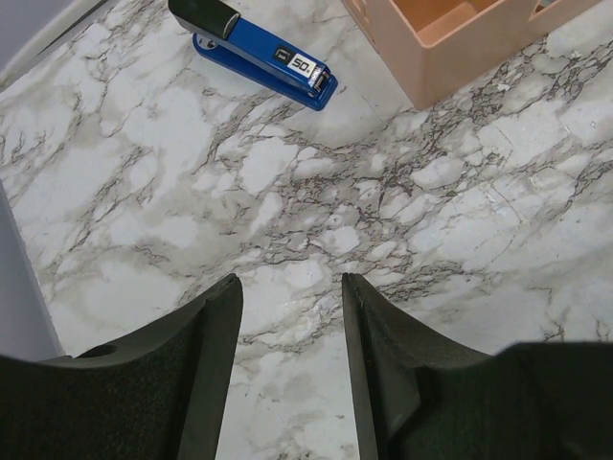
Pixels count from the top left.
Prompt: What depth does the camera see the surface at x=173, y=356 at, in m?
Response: Estimated at 0.07 metres.

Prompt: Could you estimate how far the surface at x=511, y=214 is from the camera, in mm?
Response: I'd say 280 millimetres.

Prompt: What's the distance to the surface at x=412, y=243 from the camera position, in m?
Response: That's 0.29 metres.

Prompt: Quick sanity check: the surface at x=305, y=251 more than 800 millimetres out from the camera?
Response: No.

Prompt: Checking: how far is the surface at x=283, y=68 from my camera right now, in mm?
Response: 296 millimetres, roughly.

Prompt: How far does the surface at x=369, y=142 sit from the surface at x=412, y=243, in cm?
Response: roughly 9 centimetres

